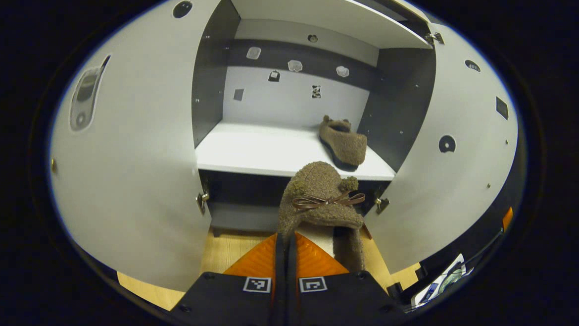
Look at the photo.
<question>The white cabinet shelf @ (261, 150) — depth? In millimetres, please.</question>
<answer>373</answer>
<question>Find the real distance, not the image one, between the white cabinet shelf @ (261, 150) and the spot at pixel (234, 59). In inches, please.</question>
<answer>13.9</answer>
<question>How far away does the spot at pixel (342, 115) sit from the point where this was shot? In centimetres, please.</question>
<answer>54.7</answer>
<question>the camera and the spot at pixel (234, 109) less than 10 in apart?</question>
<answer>no</answer>
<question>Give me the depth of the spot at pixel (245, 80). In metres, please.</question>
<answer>0.429</answer>
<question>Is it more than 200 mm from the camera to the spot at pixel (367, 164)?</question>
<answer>yes</answer>
